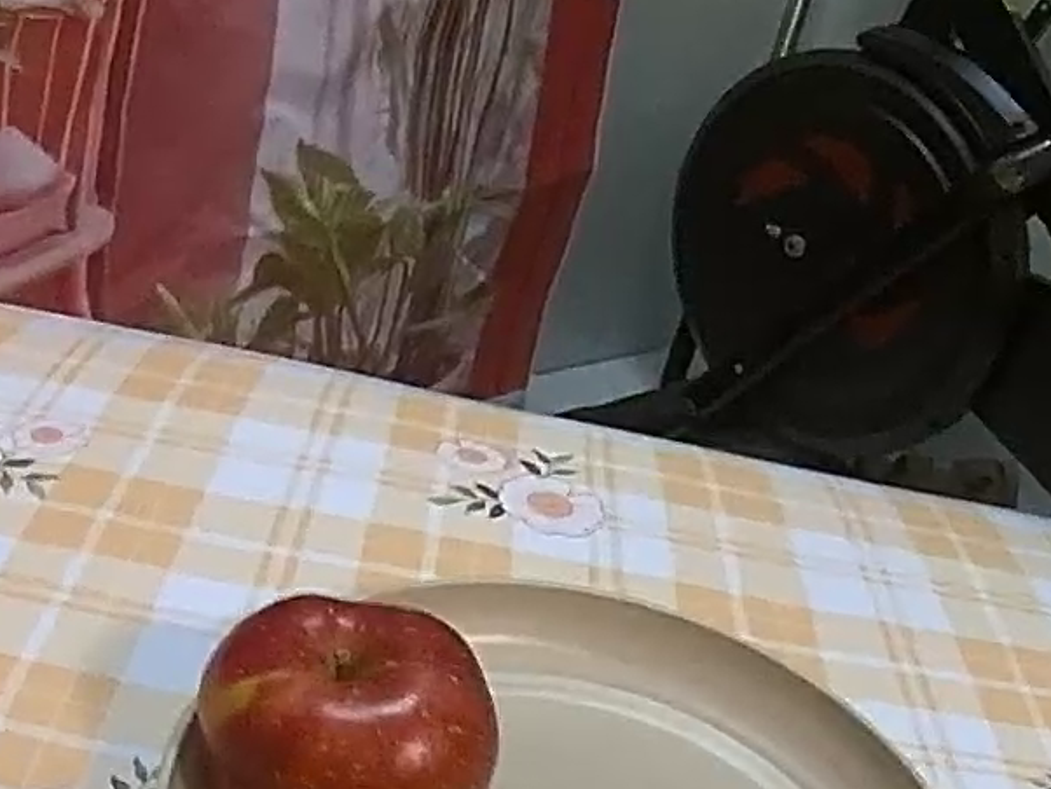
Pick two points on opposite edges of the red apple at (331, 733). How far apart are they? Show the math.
Physical size ≈ 6.5 cm
Edge pixels: (195, 706), (495, 766)
Apparent size = √((495 − 195)² + (766 − 706)²) = 306 px
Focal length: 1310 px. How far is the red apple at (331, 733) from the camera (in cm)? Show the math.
Distance = focal length × physical size / apparent size = 1310 × 6.5 / 306 = 27.8 cm
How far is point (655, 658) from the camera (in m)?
0.368
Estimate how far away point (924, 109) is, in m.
1.262
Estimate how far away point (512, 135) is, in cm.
99.0
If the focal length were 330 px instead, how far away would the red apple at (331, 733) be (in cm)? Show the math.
Distance = focal length × physical size / apparent size = 330 × 6.5 / 306 = 7.0 cm
